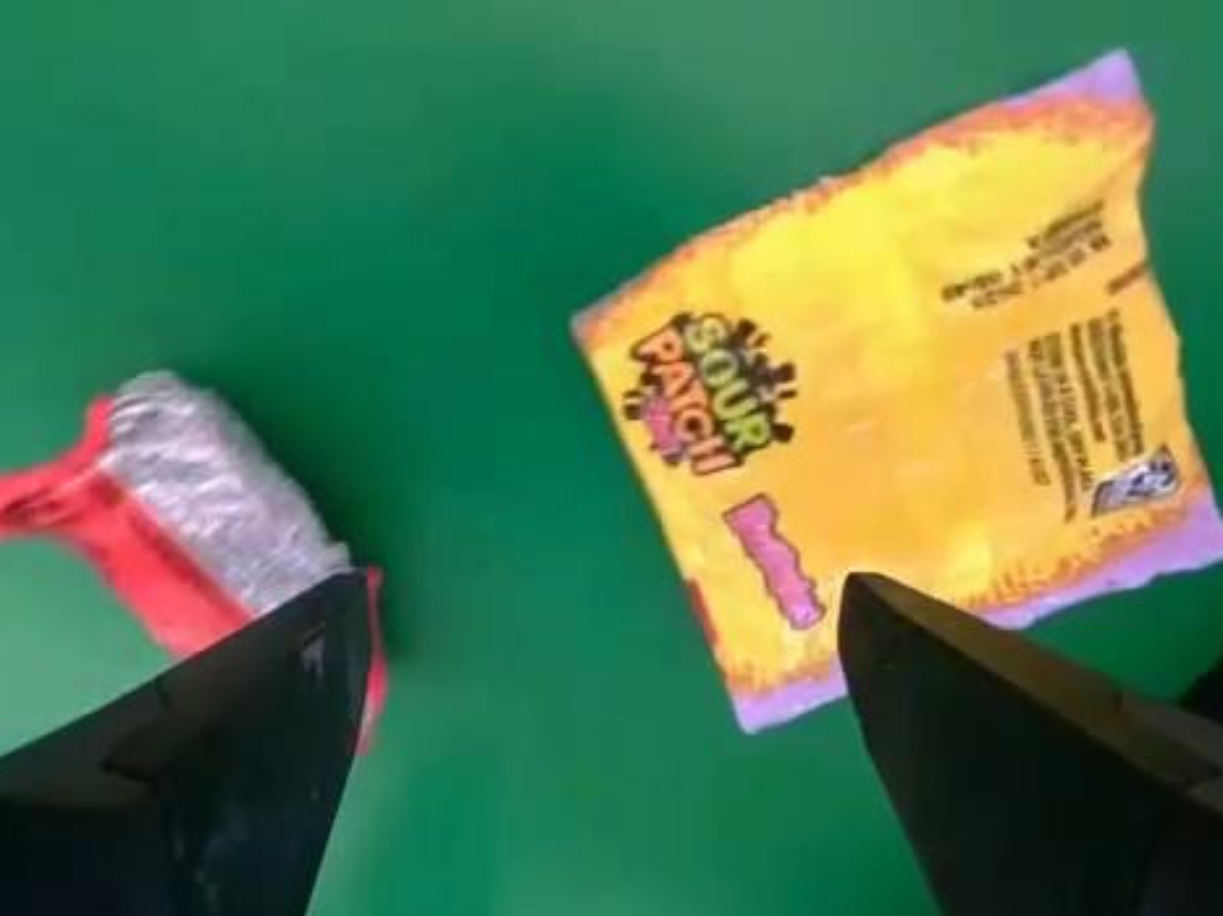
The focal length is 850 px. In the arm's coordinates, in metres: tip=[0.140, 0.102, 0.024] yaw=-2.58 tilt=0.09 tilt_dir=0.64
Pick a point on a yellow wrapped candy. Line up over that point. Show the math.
Yellow wrapped candy: at (919, 368)
Where the gripper would land: (615, 517)
Gap right in the image ≈ 0.041 m
Gap up in the image ≈ 0.026 m
Image right, in the arm's axes = (cos(yaw), sin(yaw)) = (cos(-2.58), sin(-2.58)) = (-0.846, -0.533)
Image up, in the arm's axes = (-sin(yaw), cos(yaw)) = (0.533, -0.846)
Move = gap right × image right + gap up × image up = 0.041 × (-0.846, -0.533) + 0.026 × (0.533, -0.846) = (-0.021, -0.044) m
New position = tip + move = (0.140, 0.102) + (-0.021, -0.044) = (0.119, 0.058) m
Length of the move = √((-0.021)² + (-0.044)²) = 0.049 m
Lined up before the move (within 0.02 m)? 0.049 ≥ 0.02, so no
